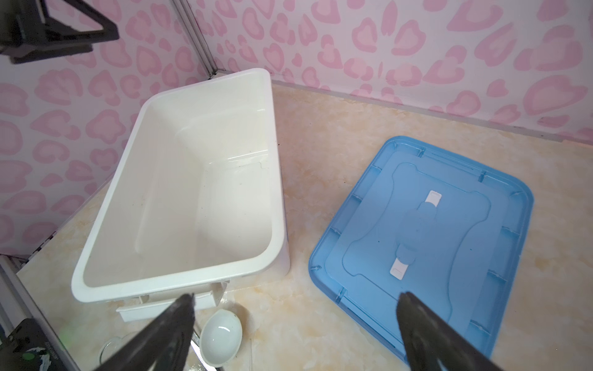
Is the white tub at pixel (190,226) right of the gripper or left of it?
A. left
B. right
A
How much approach distance remains between the fingertips and the white tub at pixel (190,226)?
A. 7.2 cm
B. 14.0 cm
C. 27.4 cm
C
How far past the fingertips, in the pointing direction, is the blue lid at pixel (427,229)?
A. 7.2 cm
B. 21.2 cm
C. 12.3 cm
B
